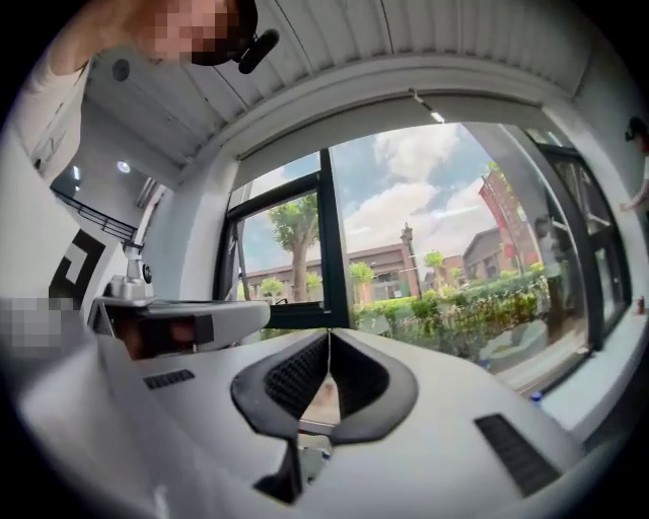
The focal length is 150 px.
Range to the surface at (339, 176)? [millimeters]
842
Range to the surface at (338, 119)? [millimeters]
953
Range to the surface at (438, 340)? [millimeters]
556
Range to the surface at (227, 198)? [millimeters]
1168
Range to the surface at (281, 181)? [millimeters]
1065
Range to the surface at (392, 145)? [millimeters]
760
